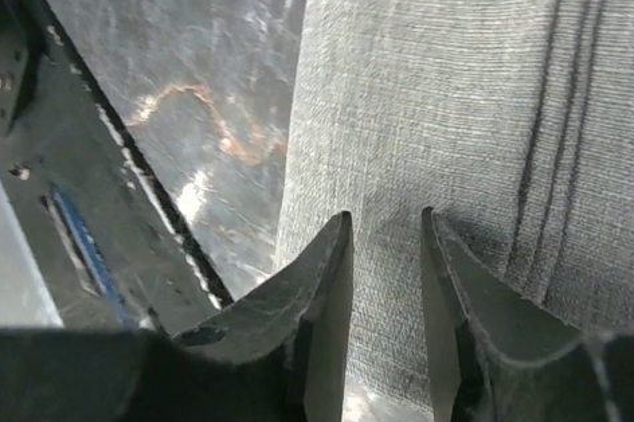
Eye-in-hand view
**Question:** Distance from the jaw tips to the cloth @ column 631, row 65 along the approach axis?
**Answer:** Roughly 1.0 cm ahead of the tips.

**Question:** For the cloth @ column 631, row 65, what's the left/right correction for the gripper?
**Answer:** Probably 5.1 cm to the right.

